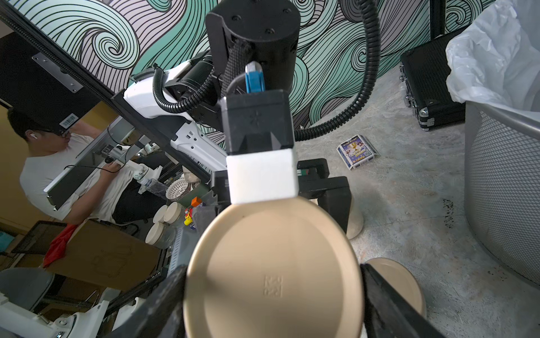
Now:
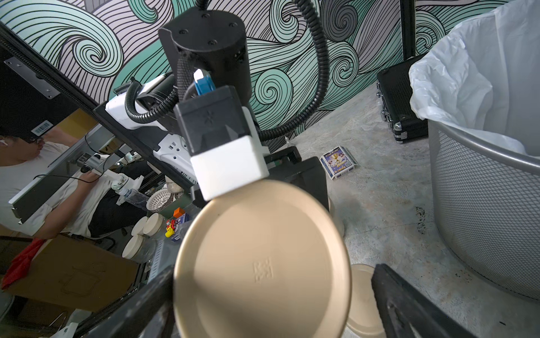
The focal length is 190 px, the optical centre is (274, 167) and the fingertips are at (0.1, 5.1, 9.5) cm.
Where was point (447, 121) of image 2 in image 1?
[496, 103]
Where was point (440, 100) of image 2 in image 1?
[485, 79]
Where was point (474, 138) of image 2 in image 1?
[531, 121]
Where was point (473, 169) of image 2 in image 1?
[524, 158]
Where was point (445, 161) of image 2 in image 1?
[486, 149]
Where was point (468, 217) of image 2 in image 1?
[507, 211]
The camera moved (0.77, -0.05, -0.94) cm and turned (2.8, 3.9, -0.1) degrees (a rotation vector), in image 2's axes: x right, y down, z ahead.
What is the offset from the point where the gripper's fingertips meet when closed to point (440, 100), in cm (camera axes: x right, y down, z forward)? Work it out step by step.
Match in image 1: (485, 79)
Lens distortion: small
Without the rotation = (485, 79) rotated by (-2.8, -3.9, 0.1) degrees = (455, 96)
Disparity in x = 455 − 440 = 15 px
Pixels from centre = 455 − 274 = 181 px
Depth = (focal length × move right − pixels from centre × move ahead) ÷ disparity = (190 × 0.77 − 181 × (-0.94)) ÷ 15 = (146.3 − (-170.14)) ÷ 15 = 316.44 ÷ 15 = 21.1 cm
Right of the camera ≈ 18.4 cm
Down from the camera ≈ -6.9 cm
From the fingertips = (right, down, depth) − fingertips = (18.4, -6.9, 21.1) − (0.1, 5.1, 9.5) = (18.3, -12.0, 11.6) cm
Between the fingers? no
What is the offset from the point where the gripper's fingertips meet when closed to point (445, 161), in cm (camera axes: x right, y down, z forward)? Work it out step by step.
Match in image 1: (486, 149)
Lens distortion: small, but non-square pixels can throw off triangulation
Depth by eye ≈ 21.1 cm
Right of the camera = (x − centre x) × depth ÷ focal length = (445 − 274) × 21.1 ÷ 190 = 19.0 cm
Down from the camera = (y − centre y) × depth ÷ focal length = (161 − 167) × 21.1 ÷ 190 = -0.7 cm
From the fingertips = (right, down, depth) − fingertips = (19.0, -0.7, 21.1) − (0.1, 5.1, 9.5) = (18.9, -5.8, 11.6) cm
Between the fingers? no
